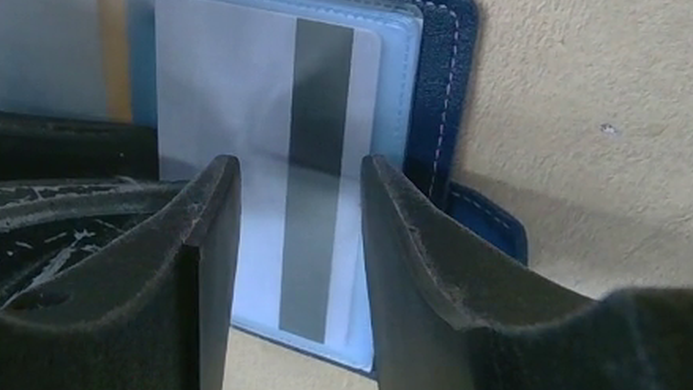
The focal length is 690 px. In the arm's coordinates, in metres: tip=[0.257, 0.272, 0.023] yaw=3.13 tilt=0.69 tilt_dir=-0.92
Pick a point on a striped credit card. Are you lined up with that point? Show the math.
Striped credit card: pixel (264, 73)
Going straight down, the gripper lands at: (319, 153)
Gap right in the picture ≈ -0.012 m
Gap up in the picture ≈ 0.018 m
Picture right, in the arm's axes = (cos(yaw), sin(yaw)) = (cos(3.13), sin(3.13)) = (-1.000, 0.012)
Picture up, in the arm's axes = (-sin(yaw), cos(yaw)) = (-0.012, -1.000)
Move = gap right · picture right + gap up · picture up = -0.012 · (-1.000, 0.012) + 0.018 · (-0.012, -1.000) = (0.012, -0.018) m
Target = tip + move = (0.257, 0.272) + (0.012, -0.018) = (0.269, 0.254) m
Length of the move = √(0.012² + (-0.018)²) = 0.022 m
Lined up (within 0.02 m)? 0.022 ≥ 0.02, so no
